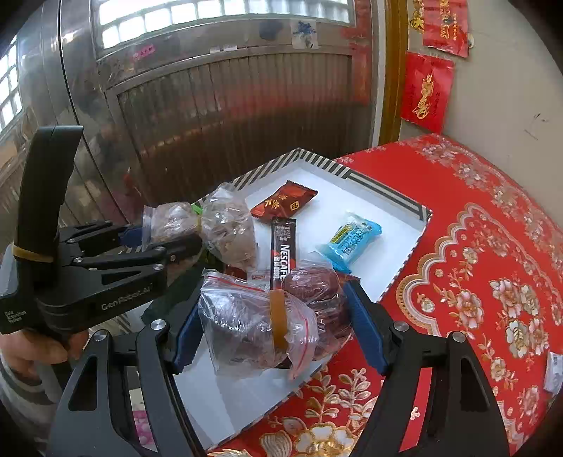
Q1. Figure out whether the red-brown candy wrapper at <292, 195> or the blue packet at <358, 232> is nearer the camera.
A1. The blue packet.

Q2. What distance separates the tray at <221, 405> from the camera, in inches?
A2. 5 in.

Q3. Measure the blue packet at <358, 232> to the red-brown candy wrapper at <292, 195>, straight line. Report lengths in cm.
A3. 9 cm.

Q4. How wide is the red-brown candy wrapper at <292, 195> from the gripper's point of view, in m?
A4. 0.04 m.

